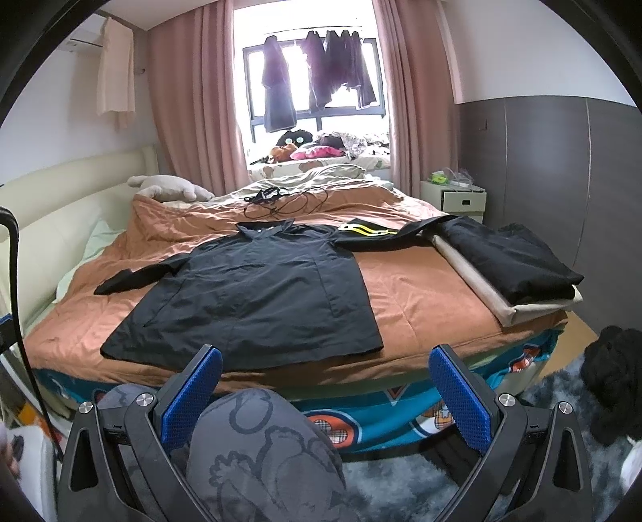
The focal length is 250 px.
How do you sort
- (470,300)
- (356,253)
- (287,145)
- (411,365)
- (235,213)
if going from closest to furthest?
(411,365) < (470,300) < (356,253) < (235,213) < (287,145)

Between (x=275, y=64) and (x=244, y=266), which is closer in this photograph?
(x=244, y=266)

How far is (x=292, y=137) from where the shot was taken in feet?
7.36

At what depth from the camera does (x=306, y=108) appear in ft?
7.28

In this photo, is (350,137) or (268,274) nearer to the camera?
(268,274)

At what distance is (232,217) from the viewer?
43.13 inches

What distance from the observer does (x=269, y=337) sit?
39.6 centimetres

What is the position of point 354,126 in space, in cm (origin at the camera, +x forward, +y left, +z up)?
(243.6, -34.2, 168.9)

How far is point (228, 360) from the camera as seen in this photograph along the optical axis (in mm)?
363

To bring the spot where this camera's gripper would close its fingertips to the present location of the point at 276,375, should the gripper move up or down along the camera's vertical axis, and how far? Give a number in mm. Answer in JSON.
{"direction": "down", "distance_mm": 119}

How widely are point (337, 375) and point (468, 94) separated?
7.515 feet

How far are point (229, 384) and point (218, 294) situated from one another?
227 millimetres

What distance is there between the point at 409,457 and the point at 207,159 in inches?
85.15

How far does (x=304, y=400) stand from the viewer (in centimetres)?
41.9

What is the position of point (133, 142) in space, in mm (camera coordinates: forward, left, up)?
(1333, 1545, 1076)

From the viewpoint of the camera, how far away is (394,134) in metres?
1.65

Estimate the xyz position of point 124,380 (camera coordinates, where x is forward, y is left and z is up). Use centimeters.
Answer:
(35.4, 41.4, -21.5)

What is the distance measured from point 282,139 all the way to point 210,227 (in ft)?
5.49

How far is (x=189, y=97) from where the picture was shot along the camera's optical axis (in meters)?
1.38

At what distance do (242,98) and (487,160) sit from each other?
253.4cm

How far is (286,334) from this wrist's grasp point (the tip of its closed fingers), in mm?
285

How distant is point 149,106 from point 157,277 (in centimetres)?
188.7

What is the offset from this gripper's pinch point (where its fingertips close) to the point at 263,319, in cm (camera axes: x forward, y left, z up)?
(31.3, 11.3, -4.3)

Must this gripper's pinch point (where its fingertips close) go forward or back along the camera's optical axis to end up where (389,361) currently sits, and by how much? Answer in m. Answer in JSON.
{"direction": "forward", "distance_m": 0.242}

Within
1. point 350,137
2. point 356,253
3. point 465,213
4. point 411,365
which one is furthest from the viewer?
point 350,137

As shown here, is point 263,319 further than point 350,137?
No

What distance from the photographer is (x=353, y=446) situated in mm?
443
